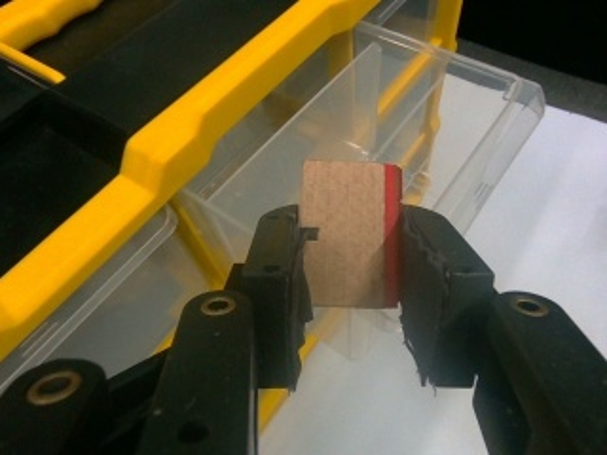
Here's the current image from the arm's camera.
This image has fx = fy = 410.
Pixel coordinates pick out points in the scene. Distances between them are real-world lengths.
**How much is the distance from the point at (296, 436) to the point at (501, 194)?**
349 mm

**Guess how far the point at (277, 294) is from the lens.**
71 mm

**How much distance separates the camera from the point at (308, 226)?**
88 mm

